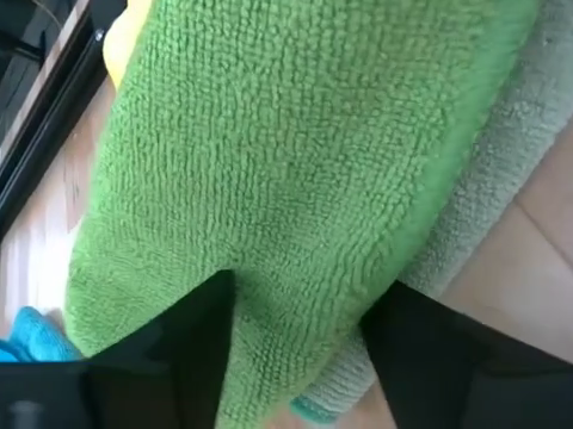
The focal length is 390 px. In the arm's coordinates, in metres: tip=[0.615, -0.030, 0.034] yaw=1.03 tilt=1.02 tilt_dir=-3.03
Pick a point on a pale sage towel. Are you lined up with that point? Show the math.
Pale sage towel: at (522, 143)
Where the gripper would land, going straight down: (292, 285)
Gap right in the image ≈ 0.059 m
Gap up in the image ≈ 0.030 m
Image right, in the arm's axes = (cos(yaw), sin(yaw)) = (cos(1.03), sin(1.03)) = (0.515, 0.857)
Image up, in the arm's axes = (-sin(yaw), cos(yaw)) = (-0.857, 0.515)
Move = gap right × image right + gap up × image up = 0.059 × (0.515, 0.857) + 0.030 × (-0.857, 0.515) = (0.005, 0.066) m
New position = tip + move = (0.615, -0.030) + (0.005, 0.066) = (0.620, 0.036) m
Distance to move = √(0.005² + 0.066²) = 0.066 m
Lined up (within 0.02 m)? 0.066 ≥ 0.02, so no
